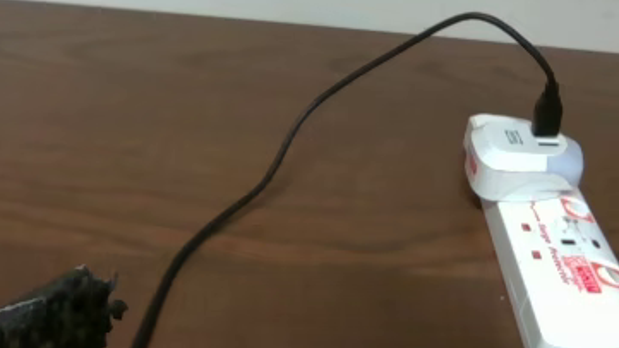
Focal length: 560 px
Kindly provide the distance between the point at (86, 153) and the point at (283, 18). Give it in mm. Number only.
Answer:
286
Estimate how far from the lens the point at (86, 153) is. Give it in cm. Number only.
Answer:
41
